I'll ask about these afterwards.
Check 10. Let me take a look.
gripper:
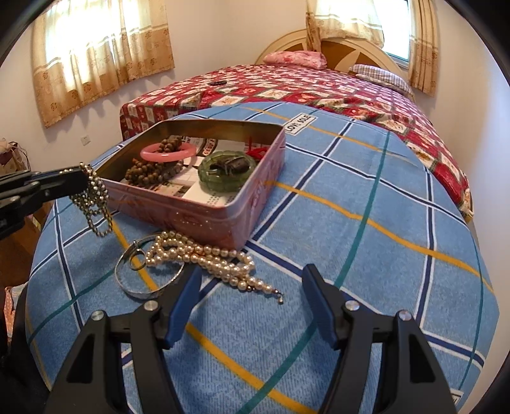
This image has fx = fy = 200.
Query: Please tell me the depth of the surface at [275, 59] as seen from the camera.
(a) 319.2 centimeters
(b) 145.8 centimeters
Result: (b) 145.8 centimeters
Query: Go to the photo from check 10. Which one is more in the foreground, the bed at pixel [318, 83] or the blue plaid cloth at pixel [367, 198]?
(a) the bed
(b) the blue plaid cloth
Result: (b) the blue plaid cloth
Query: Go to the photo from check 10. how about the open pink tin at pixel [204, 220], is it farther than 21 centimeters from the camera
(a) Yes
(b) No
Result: (b) No
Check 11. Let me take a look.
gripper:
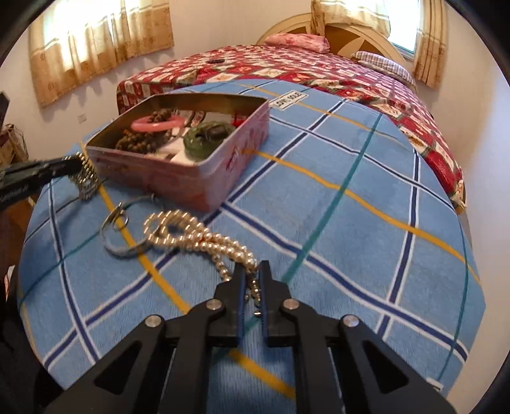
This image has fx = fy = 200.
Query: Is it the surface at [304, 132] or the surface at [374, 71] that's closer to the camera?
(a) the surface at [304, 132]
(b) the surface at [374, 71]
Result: (a) the surface at [304, 132]
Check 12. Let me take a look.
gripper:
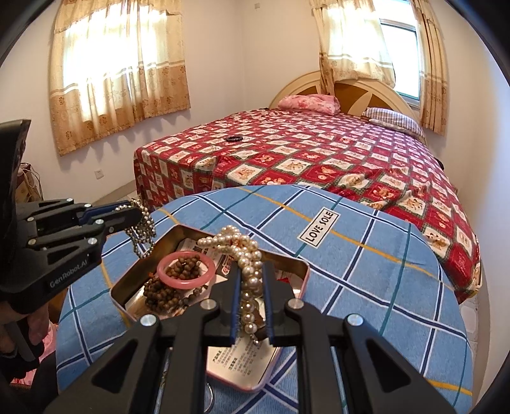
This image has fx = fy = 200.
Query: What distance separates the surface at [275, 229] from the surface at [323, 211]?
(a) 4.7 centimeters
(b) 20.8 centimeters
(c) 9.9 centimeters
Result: (c) 9.9 centimeters
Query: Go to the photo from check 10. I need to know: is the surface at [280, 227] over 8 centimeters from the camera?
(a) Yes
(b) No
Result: (a) Yes
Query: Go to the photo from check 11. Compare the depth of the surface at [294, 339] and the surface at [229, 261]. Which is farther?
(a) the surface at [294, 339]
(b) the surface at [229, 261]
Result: (b) the surface at [229, 261]
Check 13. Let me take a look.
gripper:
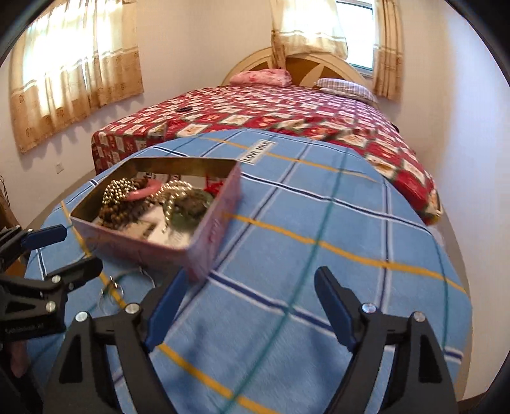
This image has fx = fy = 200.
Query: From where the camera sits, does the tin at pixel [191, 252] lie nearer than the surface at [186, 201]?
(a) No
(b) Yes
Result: (b) Yes
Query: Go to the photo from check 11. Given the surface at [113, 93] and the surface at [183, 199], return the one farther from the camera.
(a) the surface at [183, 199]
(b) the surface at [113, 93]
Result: (b) the surface at [113, 93]
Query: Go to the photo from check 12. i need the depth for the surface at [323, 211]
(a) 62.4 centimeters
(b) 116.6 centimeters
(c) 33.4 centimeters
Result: (c) 33.4 centimeters
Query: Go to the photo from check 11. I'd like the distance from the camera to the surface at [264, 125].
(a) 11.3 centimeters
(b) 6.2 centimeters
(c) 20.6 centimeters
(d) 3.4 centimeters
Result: (c) 20.6 centimeters
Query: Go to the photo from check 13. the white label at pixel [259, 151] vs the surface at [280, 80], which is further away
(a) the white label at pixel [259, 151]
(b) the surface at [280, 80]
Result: (b) the surface at [280, 80]
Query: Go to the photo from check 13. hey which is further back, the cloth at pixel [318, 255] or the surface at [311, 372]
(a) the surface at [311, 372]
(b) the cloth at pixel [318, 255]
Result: (b) the cloth at pixel [318, 255]
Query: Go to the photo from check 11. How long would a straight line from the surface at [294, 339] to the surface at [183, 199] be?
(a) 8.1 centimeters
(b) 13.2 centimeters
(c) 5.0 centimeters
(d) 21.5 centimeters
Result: (b) 13.2 centimeters
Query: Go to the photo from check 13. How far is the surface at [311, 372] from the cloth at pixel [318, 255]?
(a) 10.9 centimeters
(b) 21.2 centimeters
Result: (a) 10.9 centimeters
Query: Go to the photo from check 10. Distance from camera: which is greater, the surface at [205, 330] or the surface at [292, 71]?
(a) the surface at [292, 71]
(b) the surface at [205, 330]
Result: (a) the surface at [292, 71]
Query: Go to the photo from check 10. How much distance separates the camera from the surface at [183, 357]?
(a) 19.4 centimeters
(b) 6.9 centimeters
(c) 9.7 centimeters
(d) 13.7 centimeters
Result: (c) 9.7 centimeters
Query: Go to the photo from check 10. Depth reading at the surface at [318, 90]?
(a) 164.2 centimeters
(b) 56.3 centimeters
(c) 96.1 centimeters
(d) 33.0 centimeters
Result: (b) 56.3 centimeters
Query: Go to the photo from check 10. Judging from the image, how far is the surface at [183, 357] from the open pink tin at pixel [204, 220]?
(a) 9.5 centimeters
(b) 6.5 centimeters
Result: (a) 9.5 centimeters
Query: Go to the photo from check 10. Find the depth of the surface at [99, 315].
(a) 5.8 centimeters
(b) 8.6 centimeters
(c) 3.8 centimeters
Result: (a) 5.8 centimeters
